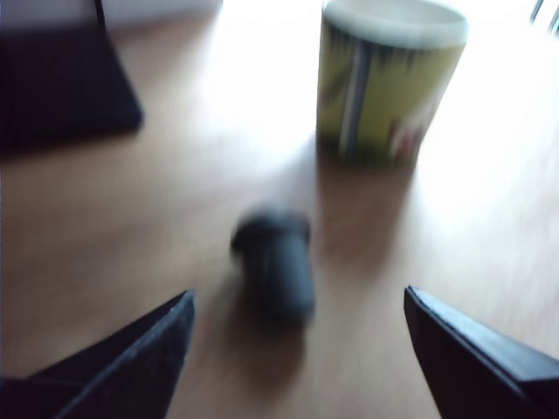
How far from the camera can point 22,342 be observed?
16.5 centimetres

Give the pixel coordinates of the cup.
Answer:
(389, 79)

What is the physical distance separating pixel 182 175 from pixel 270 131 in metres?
0.08

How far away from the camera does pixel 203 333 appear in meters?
0.17

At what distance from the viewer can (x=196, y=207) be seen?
232mm

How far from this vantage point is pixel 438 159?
283 millimetres

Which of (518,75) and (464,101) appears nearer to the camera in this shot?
(464,101)

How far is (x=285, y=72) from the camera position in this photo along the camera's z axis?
38.3 centimetres

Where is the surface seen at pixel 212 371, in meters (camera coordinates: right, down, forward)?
(-0.026, 0.065, 0.160)

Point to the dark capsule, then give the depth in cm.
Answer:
(278, 265), 16.8 cm

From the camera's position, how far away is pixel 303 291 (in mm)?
163

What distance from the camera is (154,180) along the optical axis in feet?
0.81

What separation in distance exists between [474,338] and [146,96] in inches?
12.15

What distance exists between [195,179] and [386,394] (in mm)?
163

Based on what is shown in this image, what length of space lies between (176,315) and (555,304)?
18.2 cm

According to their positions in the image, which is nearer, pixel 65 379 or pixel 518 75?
pixel 65 379

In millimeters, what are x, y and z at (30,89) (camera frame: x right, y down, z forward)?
(-191, -93, 307)

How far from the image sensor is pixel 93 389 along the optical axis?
7.9 centimetres

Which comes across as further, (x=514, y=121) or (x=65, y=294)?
(x=514, y=121)
